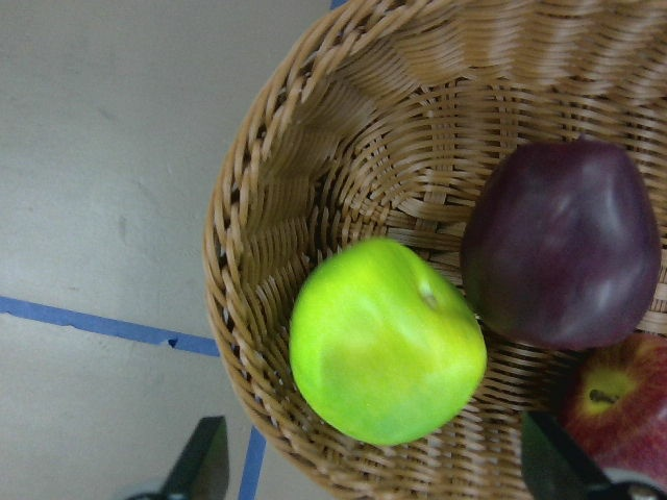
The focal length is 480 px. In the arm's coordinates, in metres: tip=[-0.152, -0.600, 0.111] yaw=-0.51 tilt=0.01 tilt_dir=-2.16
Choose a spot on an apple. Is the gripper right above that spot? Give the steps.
Apple: at (388, 349)
Spot straight below the gripper: (365, 385)
Error right in the image: about 0.009 m
Error up in the image: about 0.015 m
Image right, in the arm's axes = (cos(yaw), sin(yaw)) = (cos(-0.51), sin(-0.51)) = (0.873, -0.488)
Image up, in the arm's axes = (-sin(yaw), cos(yaw)) = (0.488, 0.873)
Move = error right * image right + error up * image up = 0.009 * (0.873, -0.488) + 0.015 * (0.488, 0.873) = (0.015, 0.009) m
Goal = tip + move = (-0.152, -0.600) + (0.015, 0.009) = (-0.137, -0.591) m
Distance to move = sqrt(0.015^2 + 0.009^2) = 0.017 m
Lined up (within 0.02 m)? 0.017 < 0.02, so yes
